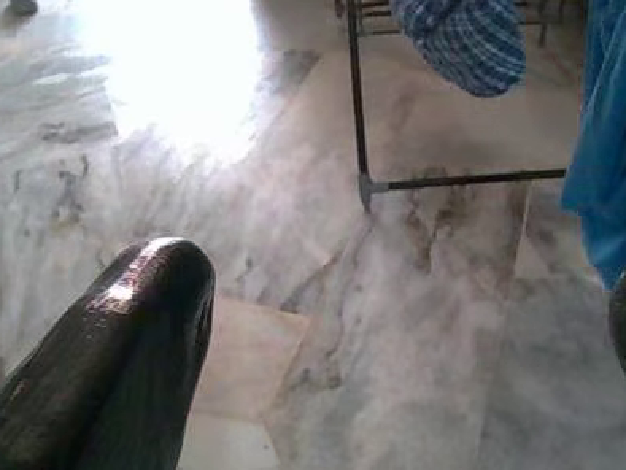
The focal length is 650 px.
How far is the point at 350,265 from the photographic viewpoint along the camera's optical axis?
1083mm

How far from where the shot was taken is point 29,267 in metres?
1.149

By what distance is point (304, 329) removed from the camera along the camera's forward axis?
3.270 feet

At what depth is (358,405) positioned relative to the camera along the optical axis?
0.895 m

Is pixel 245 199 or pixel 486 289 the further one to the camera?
pixel 245 199

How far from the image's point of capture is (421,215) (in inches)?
45.37

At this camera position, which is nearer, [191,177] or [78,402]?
[78,402]

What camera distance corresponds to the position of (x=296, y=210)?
1.190 meters

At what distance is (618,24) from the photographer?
2.146 feet

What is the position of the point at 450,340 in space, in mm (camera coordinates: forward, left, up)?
(953, -205, -158)

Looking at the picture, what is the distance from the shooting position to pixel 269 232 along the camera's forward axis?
3.798ft

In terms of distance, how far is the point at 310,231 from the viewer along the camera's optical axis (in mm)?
1148

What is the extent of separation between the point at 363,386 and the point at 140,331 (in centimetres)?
86.9

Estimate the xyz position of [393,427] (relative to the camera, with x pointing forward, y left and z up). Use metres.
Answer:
(0.865, -0.109, -0.260)

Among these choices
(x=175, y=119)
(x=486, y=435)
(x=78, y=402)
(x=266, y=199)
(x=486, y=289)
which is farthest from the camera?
(x=175, y=119)

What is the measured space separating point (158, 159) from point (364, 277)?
0.524m

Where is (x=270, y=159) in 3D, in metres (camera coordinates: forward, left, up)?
(1.304, 0.080, 0.148)

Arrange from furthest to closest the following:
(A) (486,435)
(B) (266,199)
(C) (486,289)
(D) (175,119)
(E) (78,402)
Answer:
(D) (175,119), (B) (266,199), (C) (486,289), (A) (486,435), (E) (78,402)

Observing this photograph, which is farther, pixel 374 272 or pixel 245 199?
pixel 245 199

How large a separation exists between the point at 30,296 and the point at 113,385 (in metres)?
1.121

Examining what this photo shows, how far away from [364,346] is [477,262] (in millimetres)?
248

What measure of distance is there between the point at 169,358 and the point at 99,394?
0.016 m

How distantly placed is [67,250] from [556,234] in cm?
84.5
